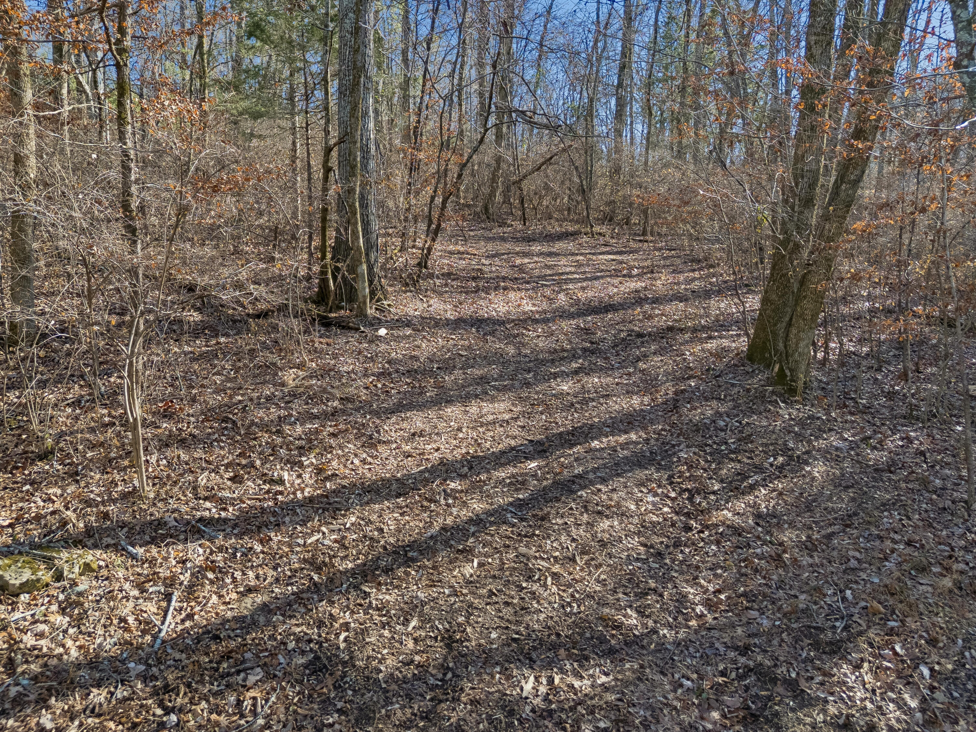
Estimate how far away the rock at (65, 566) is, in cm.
416.3
